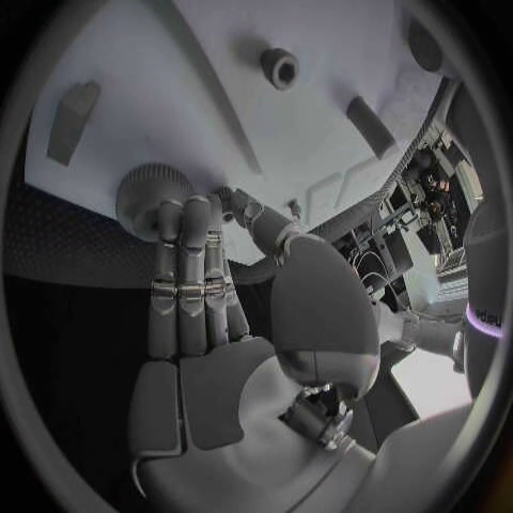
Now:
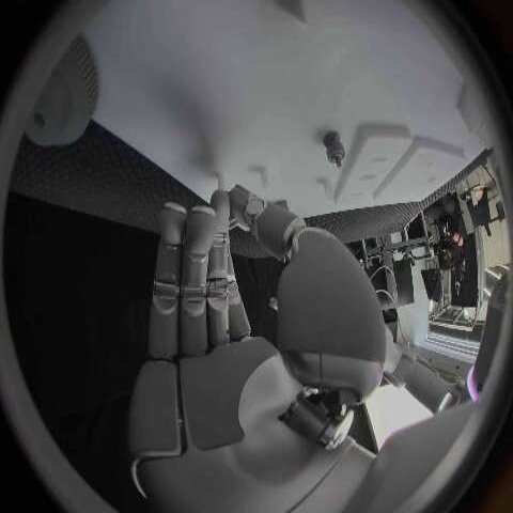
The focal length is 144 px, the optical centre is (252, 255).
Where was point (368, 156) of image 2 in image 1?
[318, 199]
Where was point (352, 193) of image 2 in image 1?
[318, 217]
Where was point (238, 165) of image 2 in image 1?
[242, 234]
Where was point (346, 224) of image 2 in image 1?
[326, 231]
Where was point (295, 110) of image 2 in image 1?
[269, 201]
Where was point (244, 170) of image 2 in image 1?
[245, 235]
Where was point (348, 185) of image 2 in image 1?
[313, 215]
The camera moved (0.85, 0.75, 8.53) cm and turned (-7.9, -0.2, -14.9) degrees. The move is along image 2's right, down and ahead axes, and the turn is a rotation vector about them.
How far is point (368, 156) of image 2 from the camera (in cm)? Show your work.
Match in image 1: (318, 199)
Lens distortion: too large to triangulate
Depth by eye ~ 9.0 cm
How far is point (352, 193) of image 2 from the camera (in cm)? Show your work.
Match in image 1: (318, 217)
Lens distortion: too large to triangulate
Depth by eye ~ 15.5 cm
